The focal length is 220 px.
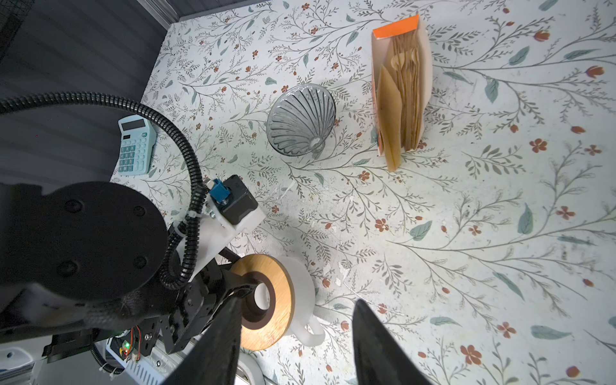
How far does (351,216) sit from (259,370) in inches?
10.39

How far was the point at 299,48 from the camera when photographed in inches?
18.15

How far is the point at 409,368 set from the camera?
0.059 metres

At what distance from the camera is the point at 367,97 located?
1.226 ft

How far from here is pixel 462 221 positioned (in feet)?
0.916

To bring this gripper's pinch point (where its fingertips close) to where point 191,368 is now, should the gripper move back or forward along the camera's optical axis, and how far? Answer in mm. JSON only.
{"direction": "back", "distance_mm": 36}

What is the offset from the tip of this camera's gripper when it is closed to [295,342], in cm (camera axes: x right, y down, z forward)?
(-0.1, 16.7, 22.9)

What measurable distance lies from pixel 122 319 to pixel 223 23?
2.199 ft

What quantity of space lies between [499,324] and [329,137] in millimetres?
318

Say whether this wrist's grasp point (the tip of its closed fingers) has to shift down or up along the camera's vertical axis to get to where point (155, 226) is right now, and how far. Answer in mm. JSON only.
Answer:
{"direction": "up", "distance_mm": 28}

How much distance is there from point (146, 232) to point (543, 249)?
0.386 m

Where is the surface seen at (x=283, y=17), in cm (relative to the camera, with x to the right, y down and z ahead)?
(-3.2, -37.1, 50.2)

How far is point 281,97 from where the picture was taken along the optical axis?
33.9 cm

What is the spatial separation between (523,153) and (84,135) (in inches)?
36.49

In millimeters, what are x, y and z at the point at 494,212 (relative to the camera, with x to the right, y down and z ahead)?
(246, 29, 269)

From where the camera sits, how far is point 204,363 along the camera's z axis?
0.061 metres

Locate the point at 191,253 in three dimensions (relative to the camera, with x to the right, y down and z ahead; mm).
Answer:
(-83, 49, 169)

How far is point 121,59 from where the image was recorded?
2.095 ft

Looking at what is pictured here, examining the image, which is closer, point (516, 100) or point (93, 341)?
point (516, 100)

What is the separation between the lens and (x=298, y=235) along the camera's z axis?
0.363 meters

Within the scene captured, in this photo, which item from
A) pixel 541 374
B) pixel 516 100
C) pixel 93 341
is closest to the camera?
pixel 541 374

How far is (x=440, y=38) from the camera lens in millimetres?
347

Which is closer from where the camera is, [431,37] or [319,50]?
[431,37]

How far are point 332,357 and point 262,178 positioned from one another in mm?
289

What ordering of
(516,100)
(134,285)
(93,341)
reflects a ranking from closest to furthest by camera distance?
(134,285) → (516,100) → (93,341)

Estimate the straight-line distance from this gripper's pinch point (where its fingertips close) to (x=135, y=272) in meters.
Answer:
0.087

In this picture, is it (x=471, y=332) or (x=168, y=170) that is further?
(x=168, y=170)
